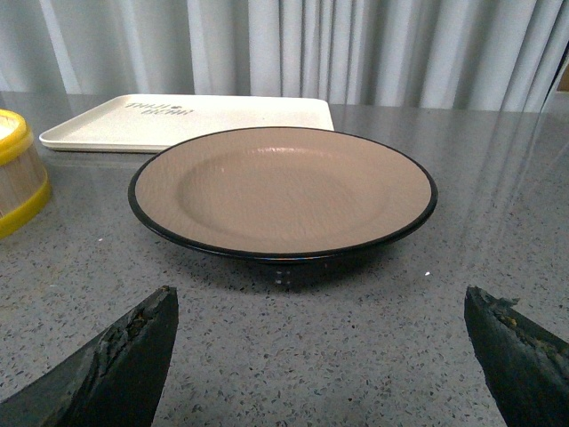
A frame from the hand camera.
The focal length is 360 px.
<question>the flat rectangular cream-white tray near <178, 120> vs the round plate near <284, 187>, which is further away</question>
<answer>The flat rectangular cream-white tray</answer>
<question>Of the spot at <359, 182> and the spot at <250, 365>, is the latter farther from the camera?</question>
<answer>No</answer>
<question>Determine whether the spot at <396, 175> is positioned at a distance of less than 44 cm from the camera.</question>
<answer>Yes</answer>
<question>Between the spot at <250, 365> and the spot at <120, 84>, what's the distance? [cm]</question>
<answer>74.6 cm</answer>
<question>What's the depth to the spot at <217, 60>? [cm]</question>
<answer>67.0 cm</answer>
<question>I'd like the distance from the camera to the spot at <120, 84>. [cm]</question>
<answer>74.5 cm</answer>
